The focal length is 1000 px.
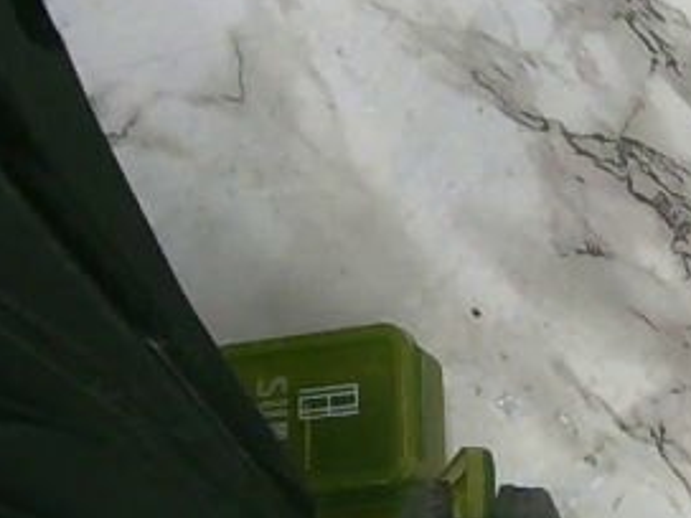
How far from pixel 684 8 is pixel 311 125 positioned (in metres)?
0.086

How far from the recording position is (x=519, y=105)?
0.717 feet

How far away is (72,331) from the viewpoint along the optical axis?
119 mm

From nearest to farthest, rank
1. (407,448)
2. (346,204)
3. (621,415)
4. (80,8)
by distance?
(407,448), (621,415), (346,204), (80,8)

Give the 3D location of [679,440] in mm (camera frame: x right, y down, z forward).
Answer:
(66, 36, 189)

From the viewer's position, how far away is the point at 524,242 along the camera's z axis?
8.19 inches

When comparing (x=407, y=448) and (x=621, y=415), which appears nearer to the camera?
(x=407, y=448)

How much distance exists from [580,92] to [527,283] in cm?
4.5

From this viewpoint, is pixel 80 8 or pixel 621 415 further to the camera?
pixel 80 8

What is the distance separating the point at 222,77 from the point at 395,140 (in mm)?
41

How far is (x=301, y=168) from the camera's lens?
22.1cm

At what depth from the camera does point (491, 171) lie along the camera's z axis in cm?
21.4

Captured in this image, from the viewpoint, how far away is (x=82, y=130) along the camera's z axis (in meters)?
0.130

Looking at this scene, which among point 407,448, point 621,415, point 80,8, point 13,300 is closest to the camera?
point 13,300

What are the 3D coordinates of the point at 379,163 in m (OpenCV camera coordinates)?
(0.008, -0.020, 0.219)

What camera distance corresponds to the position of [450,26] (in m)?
0.227

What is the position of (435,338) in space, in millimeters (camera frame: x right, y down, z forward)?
(18, 16, 204)

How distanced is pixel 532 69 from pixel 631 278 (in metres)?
0.052

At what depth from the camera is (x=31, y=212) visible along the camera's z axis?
11.9 centimetres

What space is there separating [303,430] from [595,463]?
0.196 feet

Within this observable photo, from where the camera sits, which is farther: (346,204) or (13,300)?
(346,204)

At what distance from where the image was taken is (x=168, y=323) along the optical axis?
0.132m
